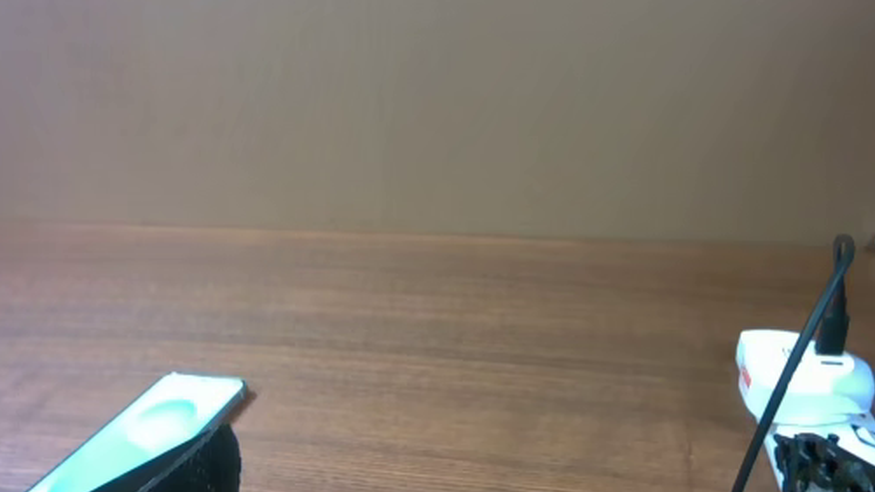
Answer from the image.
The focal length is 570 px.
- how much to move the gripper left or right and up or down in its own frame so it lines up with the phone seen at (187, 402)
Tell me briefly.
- It's 8.8 inches to the left and 7.1 inches down.
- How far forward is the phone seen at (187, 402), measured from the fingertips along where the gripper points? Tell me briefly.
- 9.1 inches ahead.
